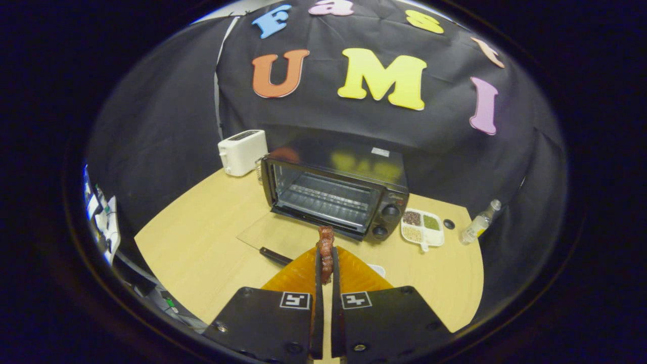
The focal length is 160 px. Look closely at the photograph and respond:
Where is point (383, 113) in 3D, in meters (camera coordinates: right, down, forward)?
(0.220, -0.321, 0.559)

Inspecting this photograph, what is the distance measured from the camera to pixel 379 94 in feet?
1.694

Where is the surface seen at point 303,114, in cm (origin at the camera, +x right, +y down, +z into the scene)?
(-10.9, -35.6, 65.0)

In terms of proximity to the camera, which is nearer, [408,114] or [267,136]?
[408,114]

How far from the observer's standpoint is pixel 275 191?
1.387 ft

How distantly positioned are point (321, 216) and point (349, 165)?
0.174 m

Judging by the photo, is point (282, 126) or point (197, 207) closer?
point (197, 207)

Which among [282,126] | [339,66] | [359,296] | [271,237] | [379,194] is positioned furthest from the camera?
[282,126]

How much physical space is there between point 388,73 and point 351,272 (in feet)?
2.295

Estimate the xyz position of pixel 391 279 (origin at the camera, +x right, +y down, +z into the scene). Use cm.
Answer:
(14.9, 25.6, 29.5)

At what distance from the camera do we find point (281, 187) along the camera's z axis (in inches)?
17.68

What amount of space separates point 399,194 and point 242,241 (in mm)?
394

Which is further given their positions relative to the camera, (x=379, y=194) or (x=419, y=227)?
(x=419, y=227)

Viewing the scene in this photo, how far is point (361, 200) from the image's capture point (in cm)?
47.2

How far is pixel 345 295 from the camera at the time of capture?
0.213ft

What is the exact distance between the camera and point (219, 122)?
0.748m

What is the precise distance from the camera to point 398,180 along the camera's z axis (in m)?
0.306

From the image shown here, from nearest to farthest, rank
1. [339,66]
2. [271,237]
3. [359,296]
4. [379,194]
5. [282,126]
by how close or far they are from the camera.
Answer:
[359,296] → [379,194] → [271,237] → [339,66] → [282,126]

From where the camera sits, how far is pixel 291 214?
17.19 inches

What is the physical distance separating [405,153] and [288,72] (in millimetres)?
663

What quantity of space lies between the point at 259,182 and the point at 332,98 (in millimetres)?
493

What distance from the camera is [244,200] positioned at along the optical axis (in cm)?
50.5

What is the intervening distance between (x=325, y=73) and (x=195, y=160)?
0.843 metres
